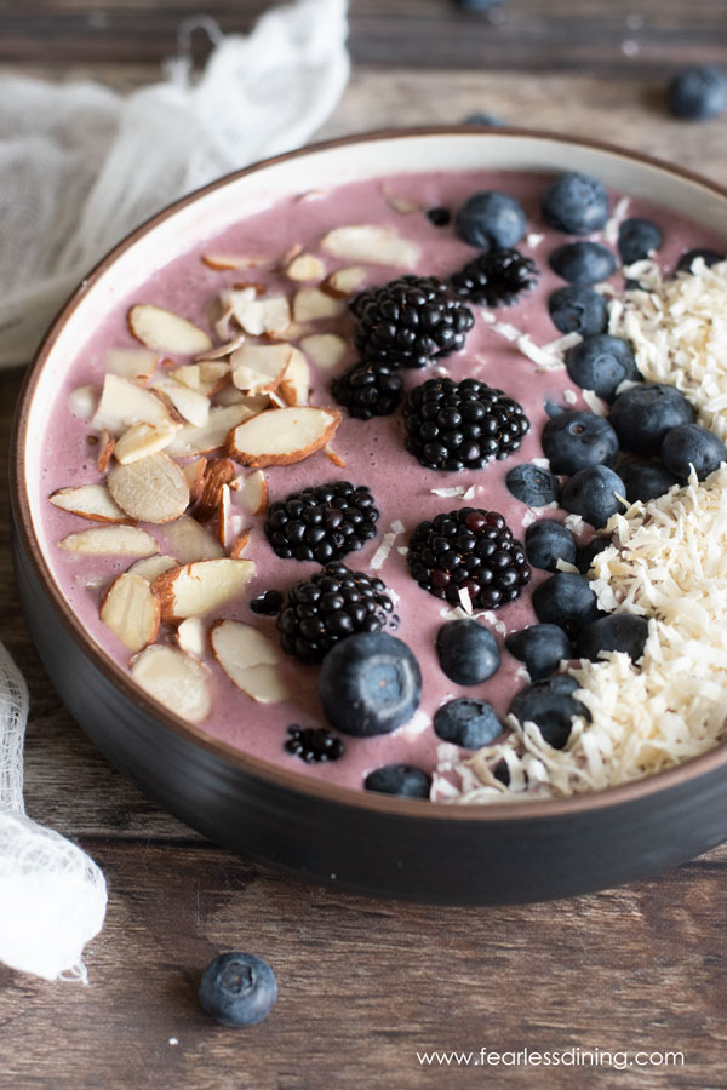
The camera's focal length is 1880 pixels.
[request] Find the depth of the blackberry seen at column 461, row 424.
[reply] 332 mm
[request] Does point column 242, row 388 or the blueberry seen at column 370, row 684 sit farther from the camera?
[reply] Point column 242, row 388
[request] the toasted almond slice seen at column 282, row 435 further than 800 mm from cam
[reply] No
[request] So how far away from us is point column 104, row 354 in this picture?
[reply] 354 mm
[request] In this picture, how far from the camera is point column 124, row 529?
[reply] 329 mm
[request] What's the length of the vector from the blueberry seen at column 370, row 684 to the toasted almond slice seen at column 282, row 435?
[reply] 61 mm
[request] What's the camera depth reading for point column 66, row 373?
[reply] 350 mm
